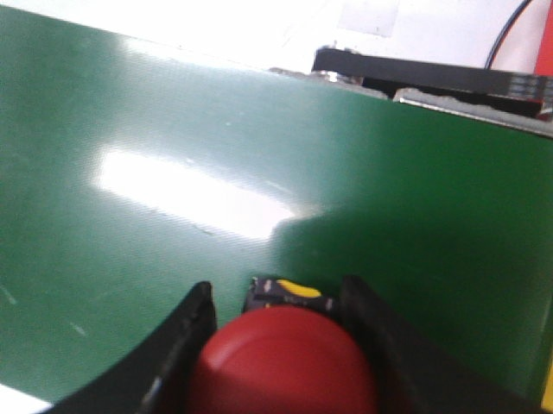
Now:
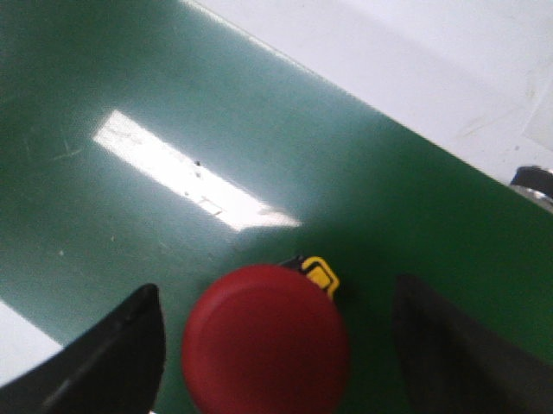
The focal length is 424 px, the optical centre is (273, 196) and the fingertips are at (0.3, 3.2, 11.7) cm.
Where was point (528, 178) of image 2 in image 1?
[322, 61]
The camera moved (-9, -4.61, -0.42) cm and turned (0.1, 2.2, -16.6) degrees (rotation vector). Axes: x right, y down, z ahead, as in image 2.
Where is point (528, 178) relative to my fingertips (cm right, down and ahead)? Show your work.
In image 1: (322, 61)
Lens distortion: small
Without the rotation = (322, 61) rotated by (-0.1, -2.2, 16.6) degrees = (342, 80)
Shift in x = 342 - 528 = -186 px
Pixels from centre = 342 - 273 = 69 px
Depth = (focal length * move right - pixels from centre * move ahead) / shift = (424 * (-9) - 69 * (-0.42)) / (-186) = (-3816 - (-28.98)) / (-186) = -3787.02 / (-186) = 20.4 cm
Right of the camera ≈ 12.1 cm
Down from the camera ≈ -0.9 cm
From the fingertips = (right, down, depth) - fingertips = (12.1, -0.9, 20.4) - (0.3, 3.2, 11.7) = (11.8, -4.1, 8.7) cm
Between the fingers? no
